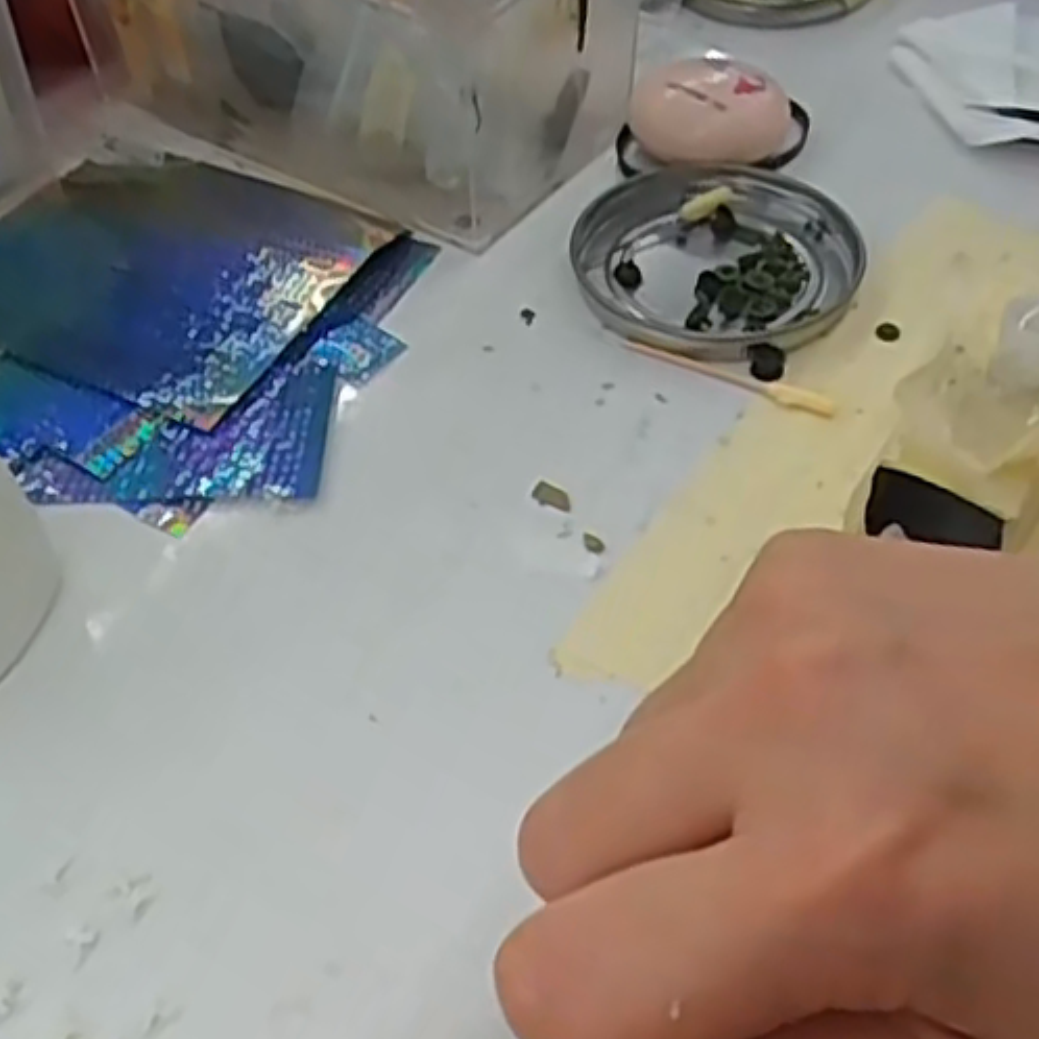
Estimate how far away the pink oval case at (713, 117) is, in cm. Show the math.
Edges: (627, 124), (799, 125)
Physical size ≈ 5.4 cm
Size in the image = √((799 − 627)² + (125 − 124)²) = 172 px
Focal length ≈ 1230 px
Distance from the camera = focal length × physical size / size in the image = 1230 × 5.4 / 172 = 38.6 cm
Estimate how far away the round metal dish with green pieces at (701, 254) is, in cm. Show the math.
Edges: (569, 257), (868, 265)
Physical size ≈ 8.5 cm
Size in the image = √((868 − 569)² + (265 − 257)²) = 299 px
Distance from the camera = focal length × physical size / size in the image = 1230 × 8.5 / 299 = 35.0 cm
